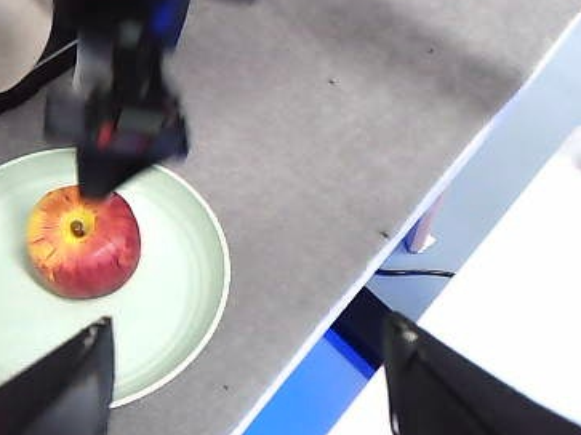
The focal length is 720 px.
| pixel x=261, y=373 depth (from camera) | 48 cm |
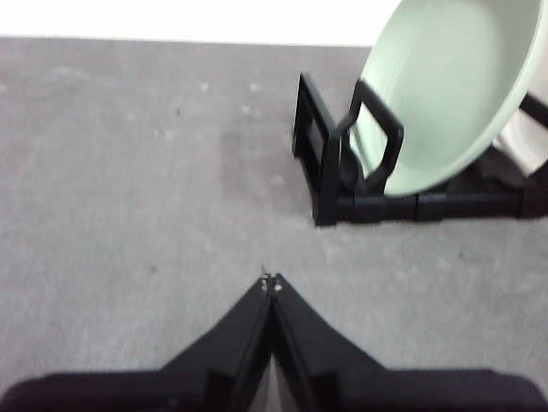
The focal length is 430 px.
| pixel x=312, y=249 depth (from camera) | 31 cm |
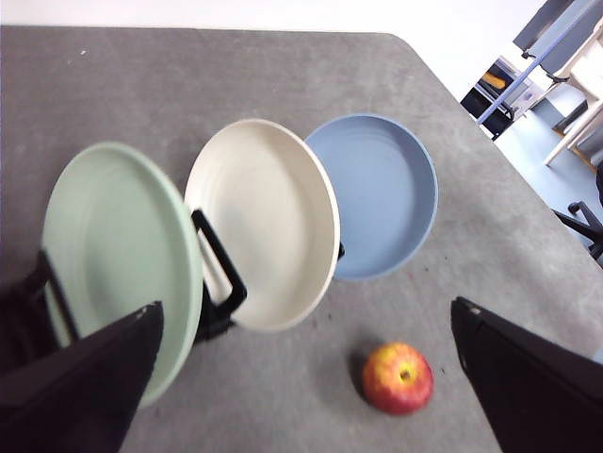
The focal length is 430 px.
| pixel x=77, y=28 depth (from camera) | 62 cm |
